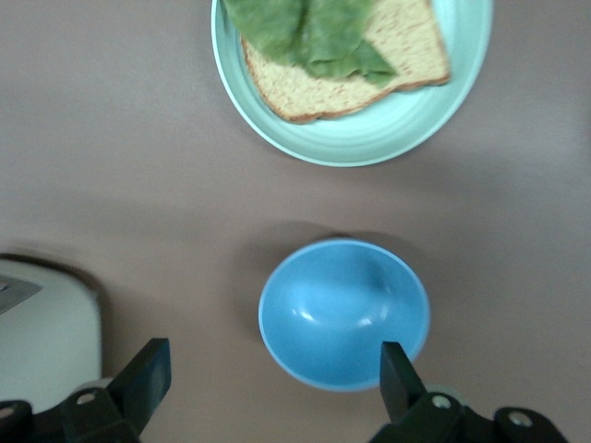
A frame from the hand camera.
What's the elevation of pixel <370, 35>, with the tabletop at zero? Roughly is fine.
About 24 millimeters
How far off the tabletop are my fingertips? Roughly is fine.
About 170 millimeters
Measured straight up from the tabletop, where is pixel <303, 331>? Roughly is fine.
About 20 millimeters
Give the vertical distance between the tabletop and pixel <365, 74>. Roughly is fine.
About 27 millimeters
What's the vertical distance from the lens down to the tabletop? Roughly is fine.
About 311 millimeters
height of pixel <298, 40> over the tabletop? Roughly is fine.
About 29 millimeters
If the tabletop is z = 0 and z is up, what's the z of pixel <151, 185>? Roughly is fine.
About 0 millimeters
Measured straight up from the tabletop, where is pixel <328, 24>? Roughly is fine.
About 42 millimeters
